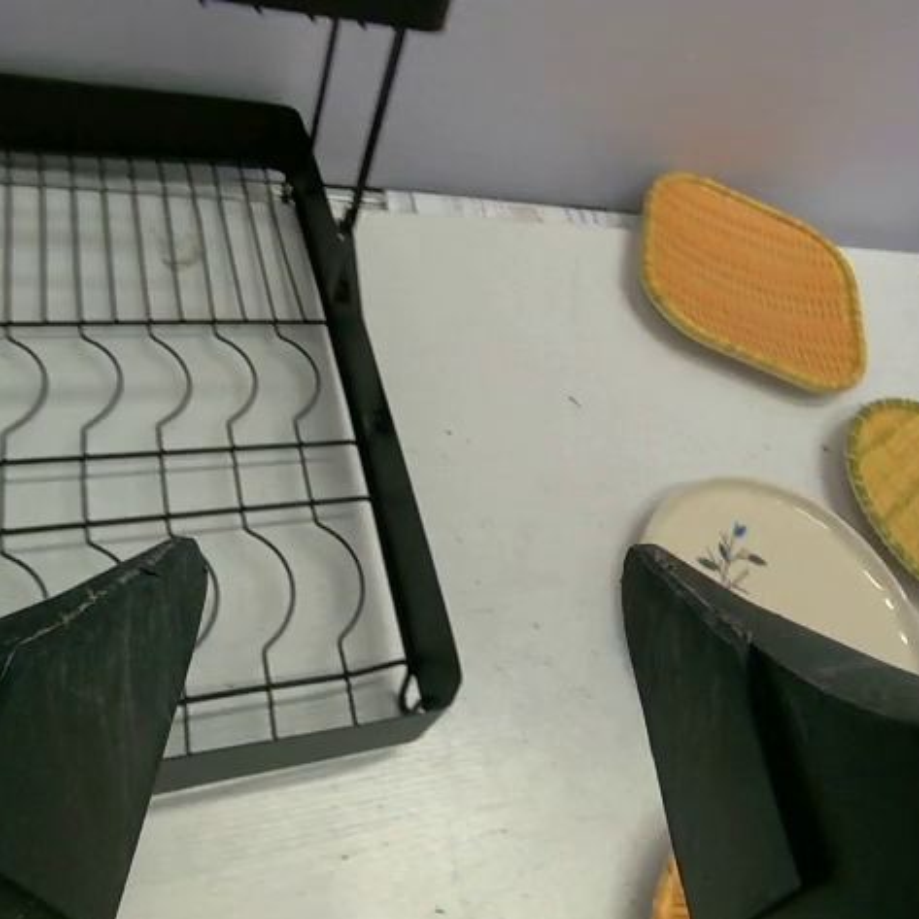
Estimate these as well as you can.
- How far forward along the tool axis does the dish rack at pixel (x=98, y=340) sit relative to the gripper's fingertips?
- 0.234 m.
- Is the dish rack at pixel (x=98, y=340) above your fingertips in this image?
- Yes.
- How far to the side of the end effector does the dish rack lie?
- Left by 0.180 m.
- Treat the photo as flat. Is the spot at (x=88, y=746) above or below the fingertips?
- Below.
